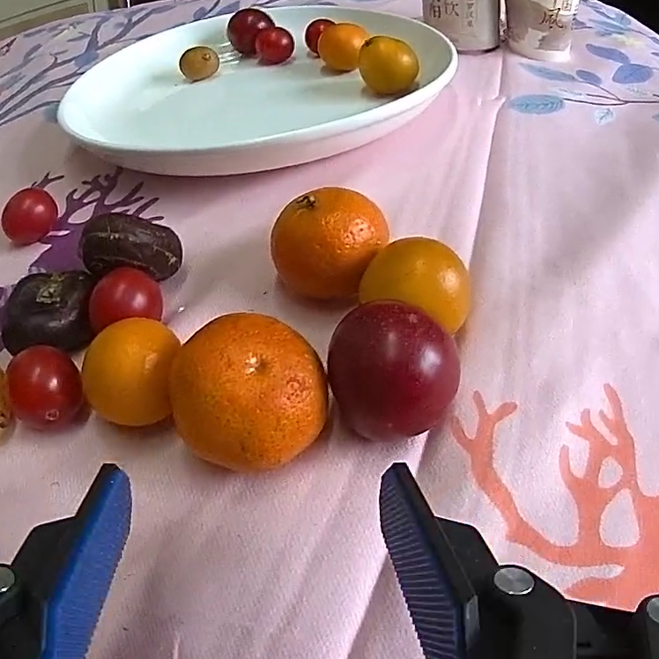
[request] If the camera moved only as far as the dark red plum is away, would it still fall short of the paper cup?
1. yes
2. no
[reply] 1
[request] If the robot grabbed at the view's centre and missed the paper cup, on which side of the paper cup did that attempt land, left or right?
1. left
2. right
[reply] 1
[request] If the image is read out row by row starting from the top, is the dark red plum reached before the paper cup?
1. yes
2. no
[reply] 2
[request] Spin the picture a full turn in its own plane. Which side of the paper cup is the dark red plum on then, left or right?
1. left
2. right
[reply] 1
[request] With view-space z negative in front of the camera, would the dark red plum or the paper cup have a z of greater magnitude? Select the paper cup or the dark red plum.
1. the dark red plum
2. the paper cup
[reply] 2
